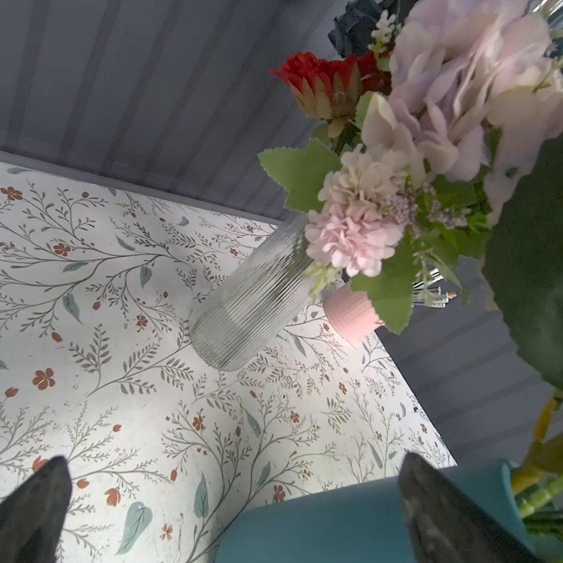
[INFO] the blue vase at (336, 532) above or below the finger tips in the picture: below
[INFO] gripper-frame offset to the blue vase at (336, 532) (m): 0.06 right, 0.12 down and 0.05 forward
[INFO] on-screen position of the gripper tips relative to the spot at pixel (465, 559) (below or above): above
